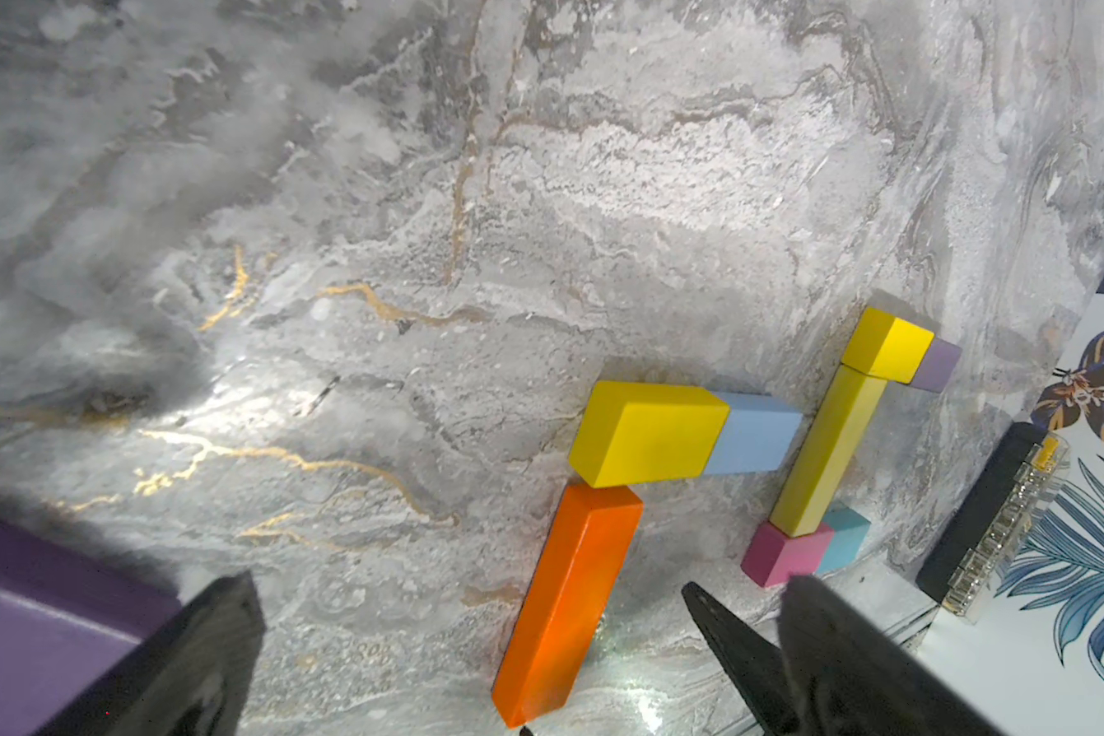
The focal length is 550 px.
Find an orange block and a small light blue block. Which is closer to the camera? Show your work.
Orange block: pixel (583, 552), depth ≈ 19.1 cm
Small light blue block: pixel (764, 421), depth ≈ 22.7 cm
Depths: 19.1 < 22.7
Closer: orange block
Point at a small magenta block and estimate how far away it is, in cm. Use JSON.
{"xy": [780, 556], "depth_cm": 29.0}
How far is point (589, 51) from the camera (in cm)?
13.9
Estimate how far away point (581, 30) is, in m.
0.136
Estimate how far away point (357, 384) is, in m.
0.136
